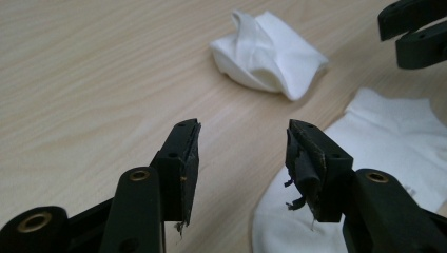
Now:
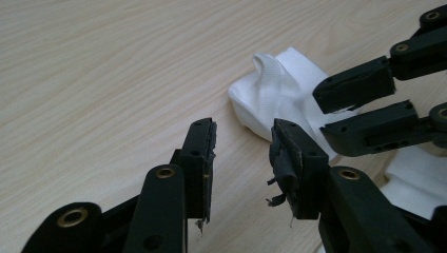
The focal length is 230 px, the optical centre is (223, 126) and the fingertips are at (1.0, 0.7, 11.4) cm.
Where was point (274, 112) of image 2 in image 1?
[249, 57]
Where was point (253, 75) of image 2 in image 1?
[232, 35]
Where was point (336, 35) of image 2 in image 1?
[311, 7]
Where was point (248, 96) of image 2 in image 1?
[227, 49]
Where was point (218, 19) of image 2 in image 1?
out of view
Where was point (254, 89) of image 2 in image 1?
[233, 44]
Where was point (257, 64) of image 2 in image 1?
[235, 21]
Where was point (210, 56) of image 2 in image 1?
[194, 20]
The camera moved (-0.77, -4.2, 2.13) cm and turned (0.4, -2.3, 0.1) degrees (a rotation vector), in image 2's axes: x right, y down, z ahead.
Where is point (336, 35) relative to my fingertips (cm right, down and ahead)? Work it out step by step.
In image 1: (311, 7)
Lens distortion: small
Without the rotation = (311, 7) rotated by (-0.4, 2.3, -0.1) degrees = (321, 7)
Disparity in y = 7 − 35 = -28 px
Pixels from centre = 7 − 126 = -119 px
Depth = (focal length × move down − pixels from centre × move ahead) / disparity = (230 × (-4.2) − (-119) × 2.13) / (-28) = (-966 − (-253.47)) / (-28) = -712.53 / (-28) = 25.4 cm
Right of the camera ≈ 12.7 cm
Down from the camera ≈ -10.3 cm
Offset = (right, down, depth) − fingertips = (12.7, -10.3, 25.4) − (1.0, 0.7, 11.4) = (11.7, -11.0, 14.0) cm
If I closed now, would that point be between the fingertips? no
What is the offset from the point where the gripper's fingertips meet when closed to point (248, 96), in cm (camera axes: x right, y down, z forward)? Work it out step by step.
In image 1: (227, 49)
Lens distortion: small
Without the rotation = (227, 49) rotated by (-0.4, 2.3, -0.1) degrees = (236, 51)
Disparity in y = 51 − 96 = -45 px
Pixels from centre = 51 − 126 = -75 px
Depth = (focal length × move down − pixels from centre × move ahead) / disparity = (230 × (-4.2) − (-75) × 2.13) / (-45) = (-966 − (-159.75)) / (-45) = -806.25 / (-45) = 17.9 cm
Right of the camera = (x − centre x) × depth / focal length = (248 − 223) × 17.9 / 230 = 1.9 cm
Down from the camera = (y − centre y) × depth / focal length = (96 − 126) × 17.9 / 230 = -2.3 cm
Offset = (right, down, depth) − fingertips = (1.9, -2.3, 17.9) − (1.0, 0.7, 11.4) = (0.9, -3.0, 6.5) cm
If I closed now, would that point be between the fingertips? no
